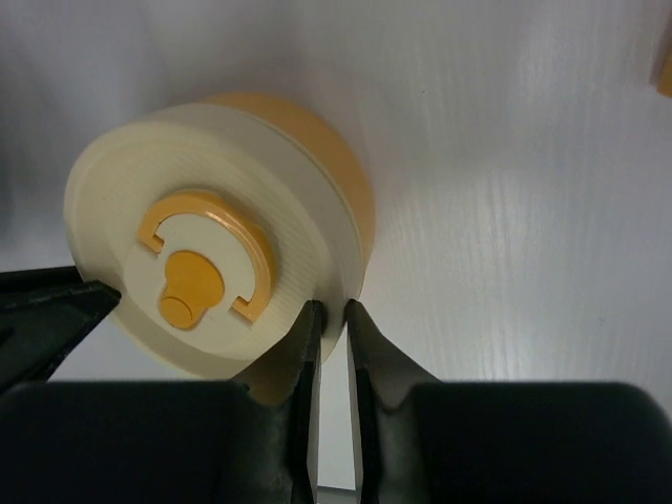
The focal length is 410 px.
[request] Distance of the lid at pixel column 200, row 264 from the lens?
[reply] 5.8 inches
[request] Pixel column 461, row 307 — depth?
[reply] 8.2 inches
[request] What depth does the camera see pixel column 483, row 261 at?
[reply] 7.6 inches
[request] Pixel column 300, row 159 nearer to the lens than pixel column 137, row 294? Yes or no?
[reply] Yes
